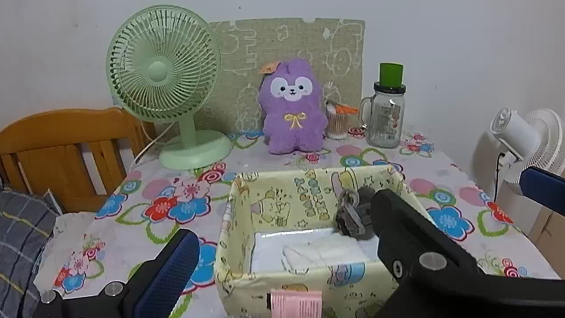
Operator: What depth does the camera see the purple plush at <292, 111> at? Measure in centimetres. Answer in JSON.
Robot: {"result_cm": 56.4}
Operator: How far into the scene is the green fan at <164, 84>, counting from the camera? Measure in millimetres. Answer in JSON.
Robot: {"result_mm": 402}
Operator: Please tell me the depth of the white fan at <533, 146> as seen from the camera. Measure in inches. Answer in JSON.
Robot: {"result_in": 23.9}
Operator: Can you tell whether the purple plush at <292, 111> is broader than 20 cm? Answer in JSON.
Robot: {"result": false}
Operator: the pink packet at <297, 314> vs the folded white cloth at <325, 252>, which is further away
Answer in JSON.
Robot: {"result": "folded white cloth"}
